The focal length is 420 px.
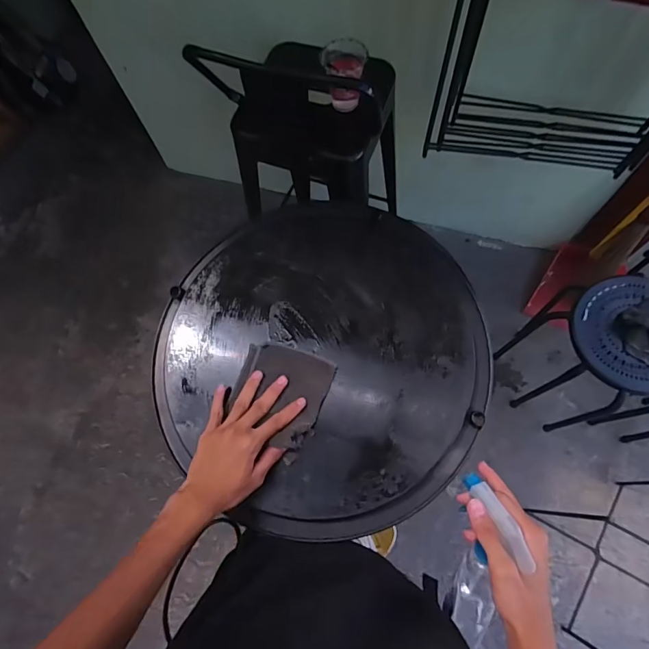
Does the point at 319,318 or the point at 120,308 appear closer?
the point at 319,318

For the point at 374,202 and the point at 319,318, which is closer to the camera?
the point at 319,318

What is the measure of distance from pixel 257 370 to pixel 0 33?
1968 millimetres

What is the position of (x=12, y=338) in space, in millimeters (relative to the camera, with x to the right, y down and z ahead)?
(-1203, 54, 1612)

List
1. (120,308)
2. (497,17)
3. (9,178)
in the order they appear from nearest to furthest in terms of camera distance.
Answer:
(497,17), (120,308), (9,178)

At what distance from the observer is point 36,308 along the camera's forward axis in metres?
1.676

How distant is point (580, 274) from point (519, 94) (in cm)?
66.6

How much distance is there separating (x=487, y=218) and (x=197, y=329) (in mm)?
1289

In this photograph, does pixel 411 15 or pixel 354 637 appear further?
pixel 411 15

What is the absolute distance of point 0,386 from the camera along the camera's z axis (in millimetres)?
1525

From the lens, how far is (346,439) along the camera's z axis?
52.5 centimetres

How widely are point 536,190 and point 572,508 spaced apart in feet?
3.365

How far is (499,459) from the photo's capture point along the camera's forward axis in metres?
1.387

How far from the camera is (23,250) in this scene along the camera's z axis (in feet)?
5.602

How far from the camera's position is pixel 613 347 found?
3.182 feet

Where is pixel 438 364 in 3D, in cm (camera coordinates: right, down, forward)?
(14.7, 5.2, 54.0)

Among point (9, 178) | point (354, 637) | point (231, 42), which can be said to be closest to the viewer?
point (354, 637)

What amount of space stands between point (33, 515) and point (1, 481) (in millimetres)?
221

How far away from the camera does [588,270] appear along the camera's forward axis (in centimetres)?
138.1

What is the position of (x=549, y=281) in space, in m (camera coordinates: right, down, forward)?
(0.796, -0.154, 1.478)

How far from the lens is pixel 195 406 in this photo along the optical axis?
0.554 m

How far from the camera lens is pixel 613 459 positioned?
4.268ft

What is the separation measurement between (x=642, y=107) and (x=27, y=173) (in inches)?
87.21
